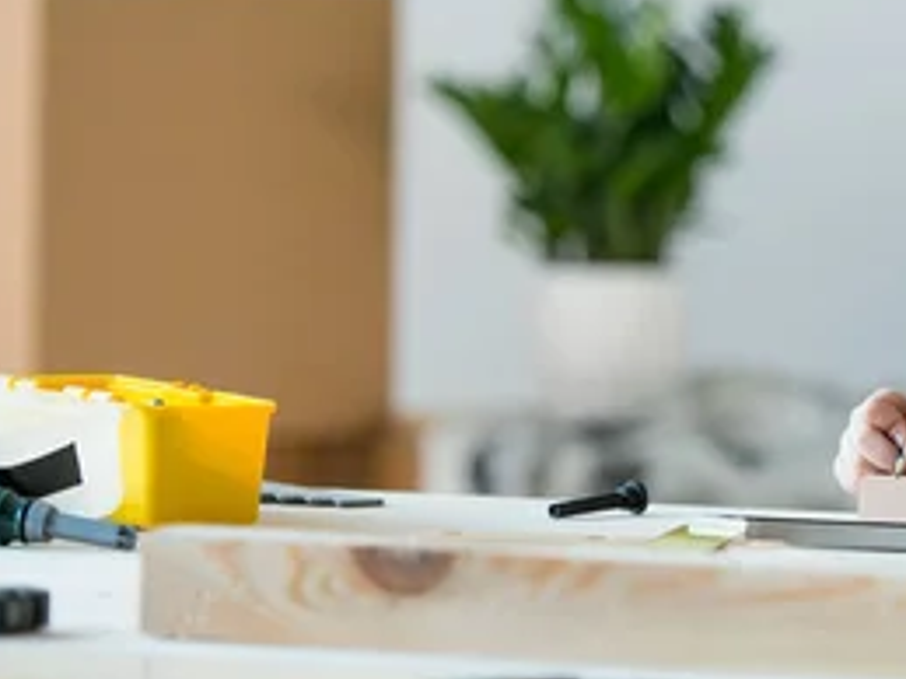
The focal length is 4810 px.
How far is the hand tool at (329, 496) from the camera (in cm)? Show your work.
Edge pixels: (260, 493), (385, 501)
Actual span parallel to the image plane ≈ 6.7 cm
Span in pixels = sqrt((385 - 260)^2 + (501 - 493)^2) = 125 px
Distance from the camera = focal length * actual span / span in pixels = 4810 * 6.7 / 125 = 257.8 cm
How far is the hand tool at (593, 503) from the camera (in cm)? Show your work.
Edge pixels: (547, 507), (650, 501)
Actual span parallel to the image plane ≈ 5.4 cm
Span in pixels = sqrt((650 - 547)^2 + (507 - 501)^2) = 103 px
Distance from the camera = focal length * actual span / span in pixels = 4810 * 5.4 / 103 = 252.2 cm
